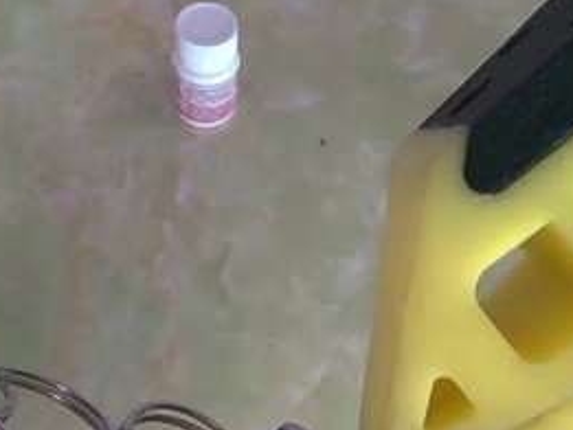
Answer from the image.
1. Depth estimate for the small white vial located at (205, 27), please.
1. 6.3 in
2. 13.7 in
2. 13.7 in
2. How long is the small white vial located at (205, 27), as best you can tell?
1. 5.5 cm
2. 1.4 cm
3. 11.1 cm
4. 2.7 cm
1. 5.5 cm
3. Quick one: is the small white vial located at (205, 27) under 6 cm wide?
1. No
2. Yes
2. Yes
